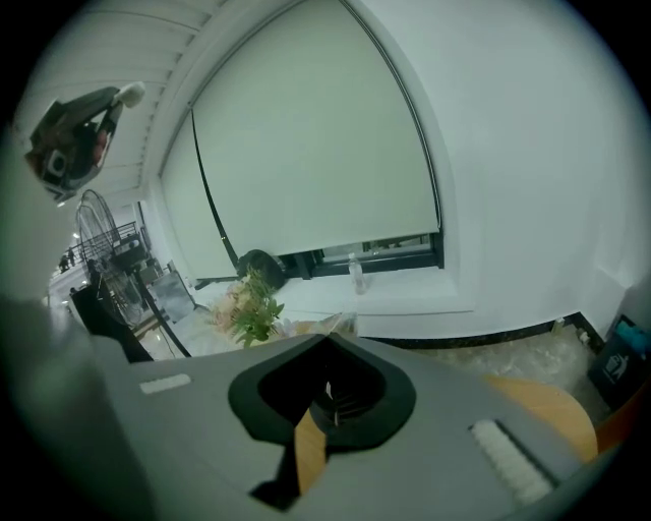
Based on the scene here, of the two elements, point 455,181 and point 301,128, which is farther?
point 301,128

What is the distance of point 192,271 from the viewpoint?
2157 mm

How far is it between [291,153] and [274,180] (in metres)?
0.21

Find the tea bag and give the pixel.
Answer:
[342,324]

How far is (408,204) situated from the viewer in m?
0.66

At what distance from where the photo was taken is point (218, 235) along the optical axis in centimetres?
138.2

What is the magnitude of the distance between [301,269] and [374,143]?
0.91 m

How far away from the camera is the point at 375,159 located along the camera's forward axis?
2.077 feet

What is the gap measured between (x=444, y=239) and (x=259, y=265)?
46.69 inches

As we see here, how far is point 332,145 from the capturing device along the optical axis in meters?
0.68

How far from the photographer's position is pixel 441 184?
0.53 m

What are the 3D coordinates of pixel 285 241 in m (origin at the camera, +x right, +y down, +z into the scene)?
(-0.289, -0.104, 1.039)

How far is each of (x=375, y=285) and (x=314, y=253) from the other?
1.834ft

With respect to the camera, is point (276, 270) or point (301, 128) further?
point (276, 270)

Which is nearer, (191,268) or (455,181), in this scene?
(455,181)

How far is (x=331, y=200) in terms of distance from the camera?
31.45 inches

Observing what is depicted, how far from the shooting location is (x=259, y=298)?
11.97 inches

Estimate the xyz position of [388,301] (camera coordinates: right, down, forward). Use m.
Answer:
(0.288, 0.213, 0.682)
